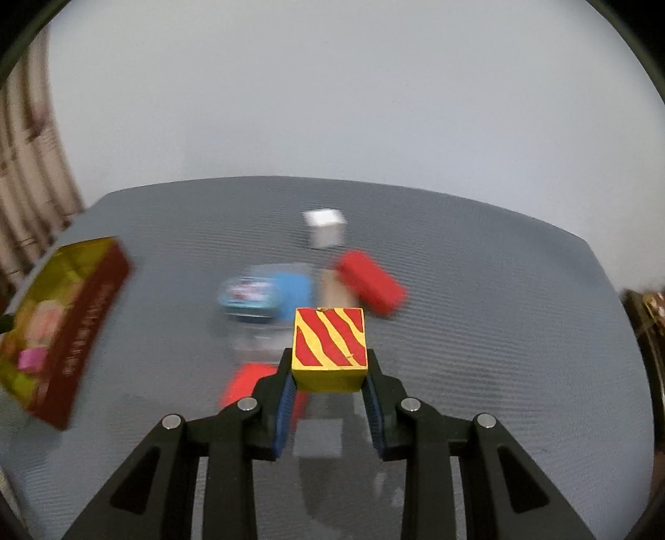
Question: farther from camera: the spot at column 401, row 220 or the spot at column 351, row 328?
Answer: spot at column 401, row 220

Question: farther from camera: the spot at column 235, row 232 or the spot at column 460, row 313?
Answer: spot at column 235, row 232

Question: farther from camera: the spot at column 133, row 351 or the spot at column 279, row 489?
Answer: spot at column 133, row 351

Question: How far does the camera sit from the spot at column 386, row 258 (inches)?
Answer: 10.5

